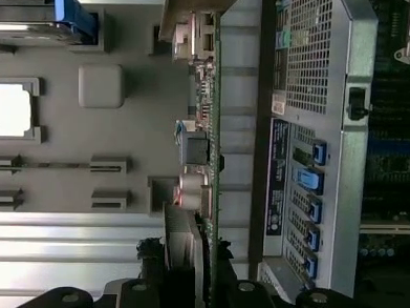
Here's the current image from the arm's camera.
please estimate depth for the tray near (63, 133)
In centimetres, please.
40.1 cm from the camera.
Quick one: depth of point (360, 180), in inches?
It's 10.6 in away.
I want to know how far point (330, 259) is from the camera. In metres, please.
It's about 0.278 m away.
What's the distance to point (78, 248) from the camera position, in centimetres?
43.2 cm.
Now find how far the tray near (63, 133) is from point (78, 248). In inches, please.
My estimate is 4.9 in.
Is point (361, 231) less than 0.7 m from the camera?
Yes.
